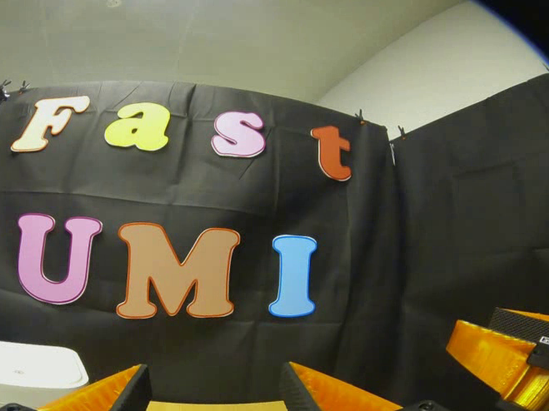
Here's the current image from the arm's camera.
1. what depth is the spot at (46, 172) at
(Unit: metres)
0.607 metres.
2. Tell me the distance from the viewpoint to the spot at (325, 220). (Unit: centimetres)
83.3 centimetres.
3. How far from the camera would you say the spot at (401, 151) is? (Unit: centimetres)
98.2 centimetres.
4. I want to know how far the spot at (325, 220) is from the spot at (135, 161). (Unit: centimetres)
62.9 centimetres.
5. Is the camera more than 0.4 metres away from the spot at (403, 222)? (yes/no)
Yes.
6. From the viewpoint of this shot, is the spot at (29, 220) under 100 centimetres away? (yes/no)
Yes.
